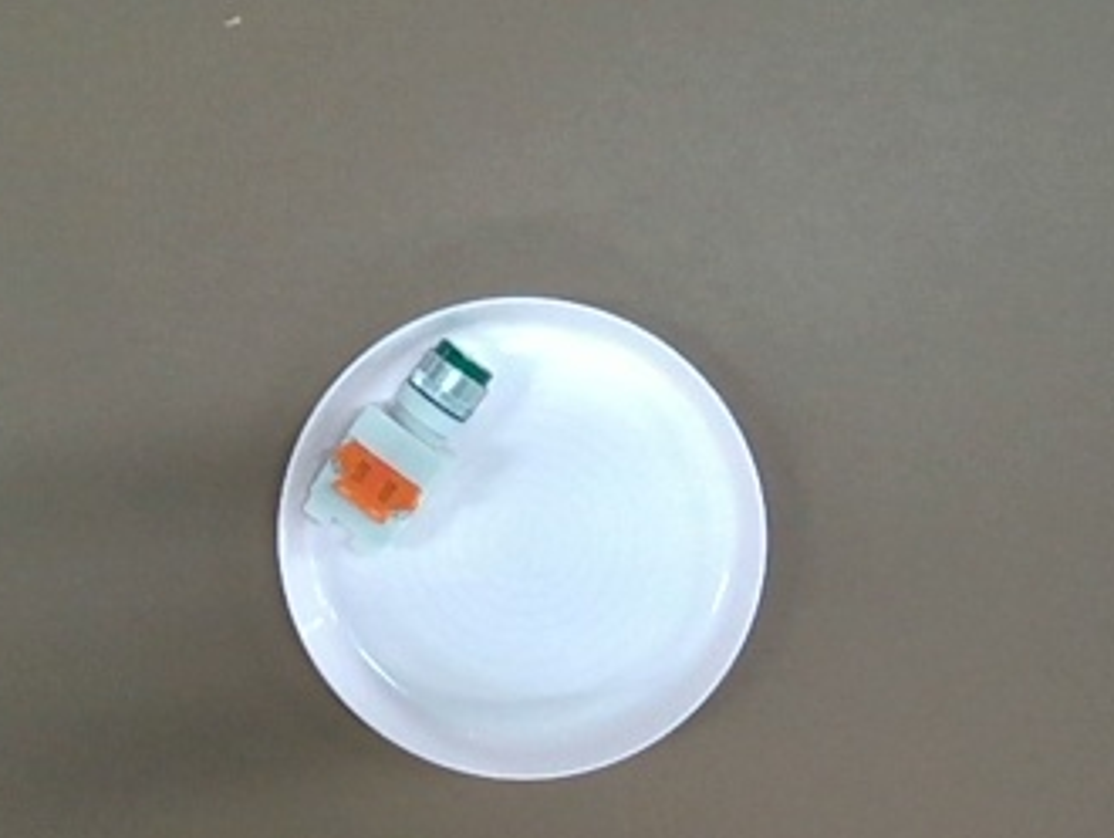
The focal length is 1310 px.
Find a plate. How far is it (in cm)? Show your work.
Pixel: (565, 599)
Endpoints: (278, 538), (764, 538)
Apparent size = 764 - 278 = 486 px
Real size ≈ 18.5 cm
Depth = focal length · real size / apparent size = 1310 · 18.5 / 486 = 49.9 cm
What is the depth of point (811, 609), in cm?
52.0
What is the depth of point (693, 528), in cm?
50.9
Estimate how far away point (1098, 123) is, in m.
0.485
